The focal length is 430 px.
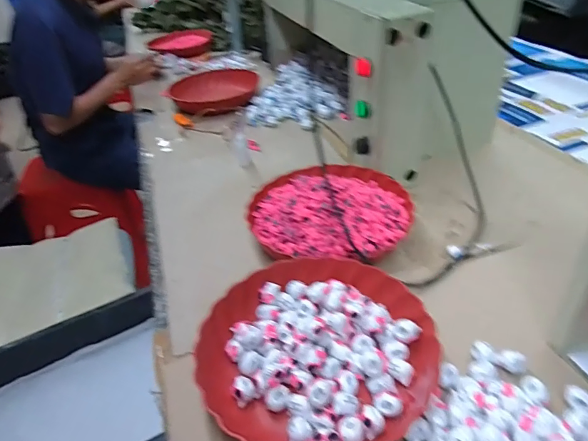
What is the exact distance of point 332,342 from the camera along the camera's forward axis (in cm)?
48.0

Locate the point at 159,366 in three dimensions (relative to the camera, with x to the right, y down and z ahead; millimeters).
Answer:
(-156, 170, 503)

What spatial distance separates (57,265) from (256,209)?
1.809 feet

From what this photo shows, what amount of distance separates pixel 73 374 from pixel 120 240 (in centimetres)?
36.8

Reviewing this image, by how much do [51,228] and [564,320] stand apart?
1652 millimetres

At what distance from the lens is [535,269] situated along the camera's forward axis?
565 mm

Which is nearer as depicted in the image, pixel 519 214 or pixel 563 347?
pixel 563 347

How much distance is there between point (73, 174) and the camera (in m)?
1.521

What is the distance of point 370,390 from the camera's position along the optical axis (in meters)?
0.434

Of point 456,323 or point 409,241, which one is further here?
point 409,241

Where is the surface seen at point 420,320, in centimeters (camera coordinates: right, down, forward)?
(13.9, 11.0, 47.4)

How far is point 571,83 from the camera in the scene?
1055mm

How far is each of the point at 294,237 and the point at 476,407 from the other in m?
0.309

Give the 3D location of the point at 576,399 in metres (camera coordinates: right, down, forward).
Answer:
(0.265, 0.168, 0.407)

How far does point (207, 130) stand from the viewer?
1033 millimetres

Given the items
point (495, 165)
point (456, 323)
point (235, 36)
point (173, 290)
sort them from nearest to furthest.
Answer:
1. point (456, 323)
2. point (173, 290)
3. point (495, 165)
4. point (235, 36)

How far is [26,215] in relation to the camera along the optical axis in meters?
1.444

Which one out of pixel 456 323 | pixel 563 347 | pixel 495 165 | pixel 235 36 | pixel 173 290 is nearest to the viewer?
pixel 563 347

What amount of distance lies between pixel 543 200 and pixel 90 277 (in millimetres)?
918

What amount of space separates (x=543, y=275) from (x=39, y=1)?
1240mm

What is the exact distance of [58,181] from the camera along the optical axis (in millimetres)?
1540

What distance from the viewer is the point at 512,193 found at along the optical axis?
703 millimetres

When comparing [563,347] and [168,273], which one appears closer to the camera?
[563,347]
